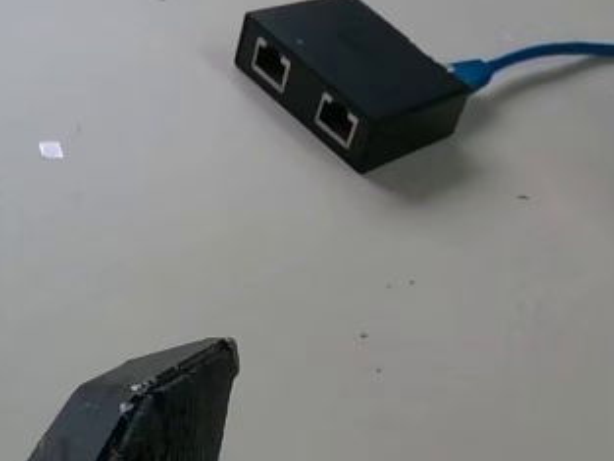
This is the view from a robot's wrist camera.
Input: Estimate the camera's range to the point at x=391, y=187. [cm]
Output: 23.7cm from the camera.
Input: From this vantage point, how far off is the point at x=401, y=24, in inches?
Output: 11.9in.
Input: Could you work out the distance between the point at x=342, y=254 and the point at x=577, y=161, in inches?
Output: They're about 4.2in apart.
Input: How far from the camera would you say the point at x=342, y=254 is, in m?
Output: 0.213m, roughly.
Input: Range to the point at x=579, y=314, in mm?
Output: Maybe 216mm.
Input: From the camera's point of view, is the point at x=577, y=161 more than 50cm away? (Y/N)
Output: N
